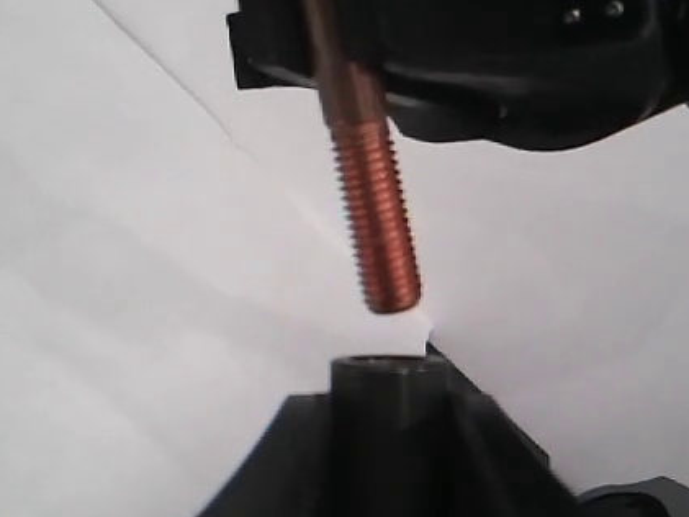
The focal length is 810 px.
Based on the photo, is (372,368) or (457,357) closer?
(372,368)

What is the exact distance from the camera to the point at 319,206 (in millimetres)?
756

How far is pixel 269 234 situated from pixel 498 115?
537 millimetres

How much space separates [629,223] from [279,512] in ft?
2.091

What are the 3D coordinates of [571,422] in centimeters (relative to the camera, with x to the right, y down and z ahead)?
(21.5, 15.5, 76.0)

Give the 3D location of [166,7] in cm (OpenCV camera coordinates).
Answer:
(-15.8, -22.3, 72.0)

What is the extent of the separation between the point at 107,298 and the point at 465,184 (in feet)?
1.080

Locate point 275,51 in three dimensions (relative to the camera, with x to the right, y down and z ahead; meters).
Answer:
(-0.011, -0.034, 0.132)

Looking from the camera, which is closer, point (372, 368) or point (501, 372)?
point (372, 368)

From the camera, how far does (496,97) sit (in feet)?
0.477

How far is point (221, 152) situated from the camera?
2.353ft

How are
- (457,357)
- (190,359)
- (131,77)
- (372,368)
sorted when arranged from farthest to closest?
(457,357)
(131,77)
(190,359)
(372,368)

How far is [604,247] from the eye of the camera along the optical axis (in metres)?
0.684

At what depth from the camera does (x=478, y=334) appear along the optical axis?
756mm

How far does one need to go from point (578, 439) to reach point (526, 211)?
233mm

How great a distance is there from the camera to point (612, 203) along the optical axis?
66.7 centimetres

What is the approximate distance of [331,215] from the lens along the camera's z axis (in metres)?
0.755

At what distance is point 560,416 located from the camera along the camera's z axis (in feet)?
2.496

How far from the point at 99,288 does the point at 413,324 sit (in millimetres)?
335

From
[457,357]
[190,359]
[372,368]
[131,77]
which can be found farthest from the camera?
[457,357]

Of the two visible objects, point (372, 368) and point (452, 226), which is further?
point (452, 226)

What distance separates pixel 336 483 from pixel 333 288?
587 mm

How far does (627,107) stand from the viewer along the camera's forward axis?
135 millimetres
